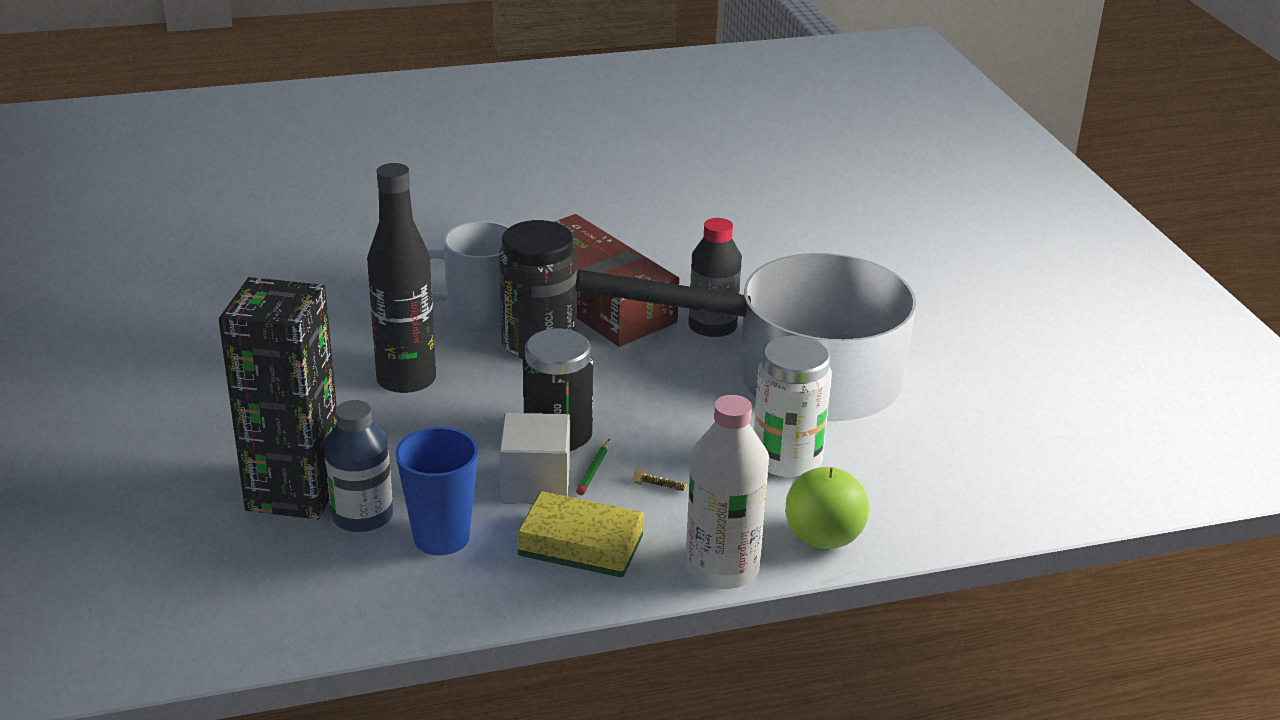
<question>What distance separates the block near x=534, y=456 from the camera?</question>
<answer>1.44 m.</answer>
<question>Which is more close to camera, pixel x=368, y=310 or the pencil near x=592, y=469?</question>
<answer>The pencil near x=592, y=469.</answer>
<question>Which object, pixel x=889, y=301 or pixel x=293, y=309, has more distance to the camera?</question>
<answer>Pixel x=889, y=301.</answer>
